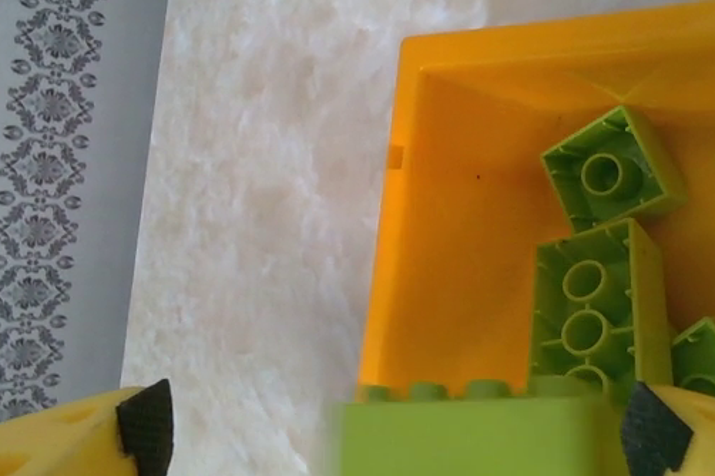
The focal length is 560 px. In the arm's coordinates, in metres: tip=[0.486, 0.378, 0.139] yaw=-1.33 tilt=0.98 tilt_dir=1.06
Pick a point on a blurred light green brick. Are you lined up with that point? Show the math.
Blurred light green brick: at (476, 448)
Where the gripper would land, going straight down: (605, 370)
Gap right in the image ≈ -0.011 m
Gap up in the image ≈ -0.014 m
Image right, in the arm's axes = (cos(yaw), sin(yaw)) = (cos(-1.33), sin(-1.33)) = (0.238, -0.971)
Image up, in the arm's axes = (-sin(yaw), cos(yaw)) = (0.971, 0.238)
Move = gap right × image right + gap up × image up = -0.011 × (0.238, -0.971) + (-0.014) × (0.971, 0.238) = (-0.016, 0.007) m
Target = tip + move = (0.486, 0.378) + (-0.016, 0.007) = (0.470, 0.385) m
Distance to move = √((-0.016)² + 0.007²) = 0.017 m
Lined up (within 0.02 m)? 0.017 < 0.02, so yes
